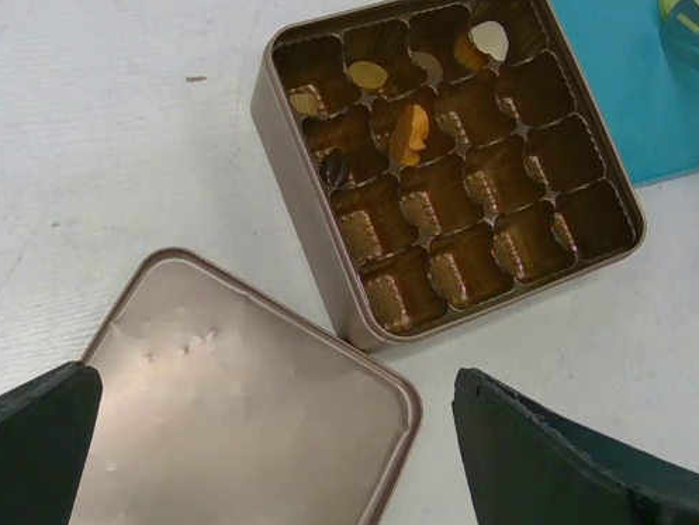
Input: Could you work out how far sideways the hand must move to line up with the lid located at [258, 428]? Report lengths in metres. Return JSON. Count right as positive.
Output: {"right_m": -0.016}
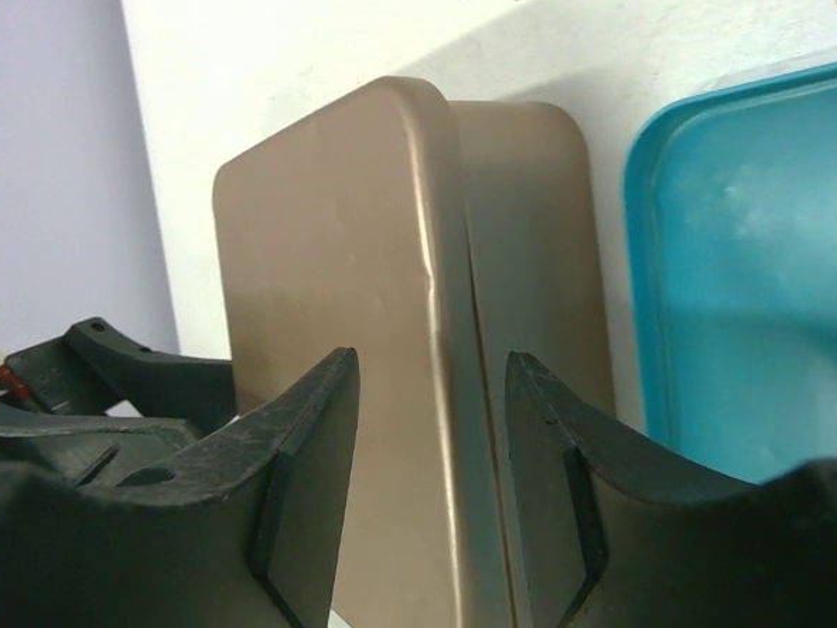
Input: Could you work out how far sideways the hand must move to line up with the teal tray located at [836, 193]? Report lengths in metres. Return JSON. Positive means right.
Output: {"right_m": 0.091}
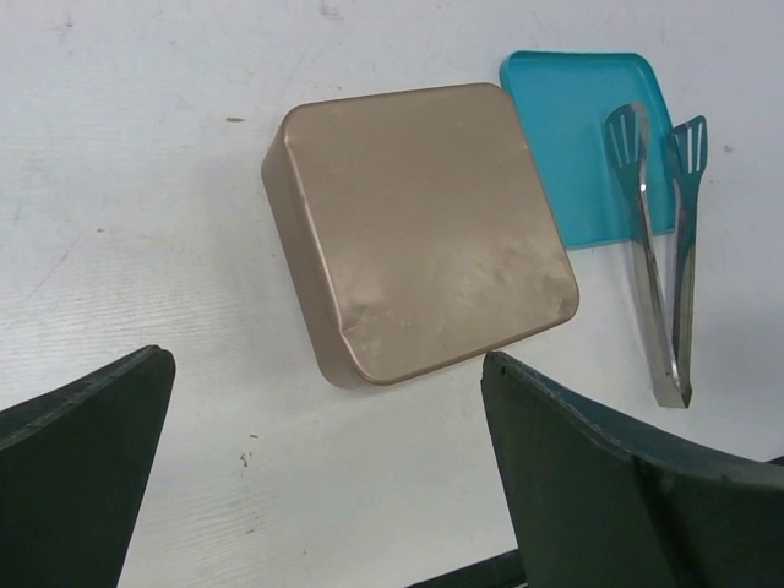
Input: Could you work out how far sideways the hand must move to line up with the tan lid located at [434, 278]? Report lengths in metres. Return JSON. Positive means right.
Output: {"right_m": 0.062}
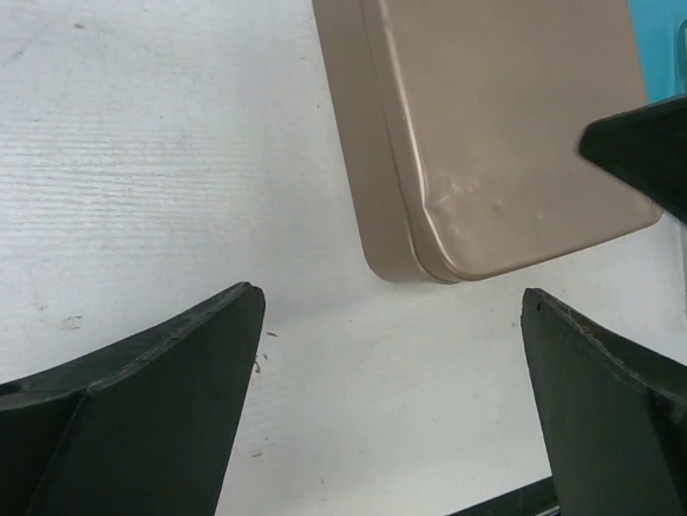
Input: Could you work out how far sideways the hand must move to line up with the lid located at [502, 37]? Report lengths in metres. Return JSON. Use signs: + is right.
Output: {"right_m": 0.052}
